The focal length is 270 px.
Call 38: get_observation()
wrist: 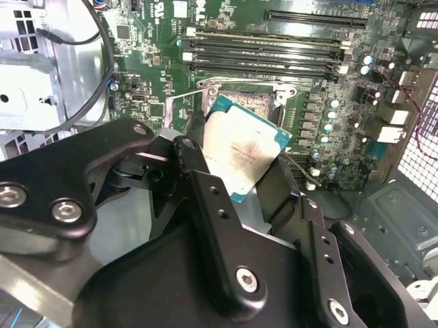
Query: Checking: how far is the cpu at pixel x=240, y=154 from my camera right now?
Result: 14.6 cm
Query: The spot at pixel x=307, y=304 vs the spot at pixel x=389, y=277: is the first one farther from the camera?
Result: no
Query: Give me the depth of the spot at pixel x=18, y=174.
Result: 6.3 cm
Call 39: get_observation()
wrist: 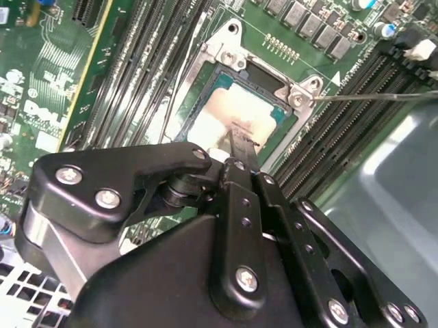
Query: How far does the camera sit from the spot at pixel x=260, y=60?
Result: 14.8 cm
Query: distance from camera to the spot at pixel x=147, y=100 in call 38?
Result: 28.4 cm
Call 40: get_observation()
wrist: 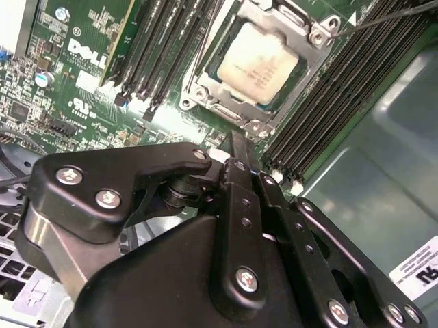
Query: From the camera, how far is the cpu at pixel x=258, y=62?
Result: 17.8 cm
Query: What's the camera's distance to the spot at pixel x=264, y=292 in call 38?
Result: 6.2 cm
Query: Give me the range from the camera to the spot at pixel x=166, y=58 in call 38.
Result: 26.4 cm
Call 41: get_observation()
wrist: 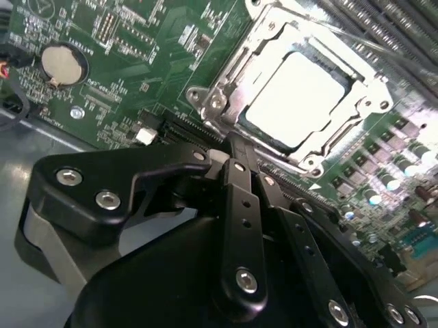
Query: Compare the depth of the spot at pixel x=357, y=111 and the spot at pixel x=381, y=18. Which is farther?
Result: the spot at pixel x=357, y=111
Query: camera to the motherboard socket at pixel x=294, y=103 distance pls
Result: 14.9 cm
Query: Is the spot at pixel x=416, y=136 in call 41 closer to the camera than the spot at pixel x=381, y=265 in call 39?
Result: no
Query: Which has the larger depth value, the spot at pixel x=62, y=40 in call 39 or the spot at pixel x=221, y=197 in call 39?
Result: the spot at pixel x=62, y=40 in call 39
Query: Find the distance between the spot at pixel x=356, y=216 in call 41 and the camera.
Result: 20.4 cm
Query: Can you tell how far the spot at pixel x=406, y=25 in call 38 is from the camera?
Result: 25.3 cm
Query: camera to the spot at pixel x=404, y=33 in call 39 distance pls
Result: 13.6 cm
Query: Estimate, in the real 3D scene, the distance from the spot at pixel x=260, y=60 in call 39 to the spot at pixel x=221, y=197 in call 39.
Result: 8.9 cm
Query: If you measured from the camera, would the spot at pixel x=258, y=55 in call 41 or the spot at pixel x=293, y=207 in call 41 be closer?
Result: the spot at pixel x=293, y=207 in call 41
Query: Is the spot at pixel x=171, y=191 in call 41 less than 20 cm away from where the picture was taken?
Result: yes
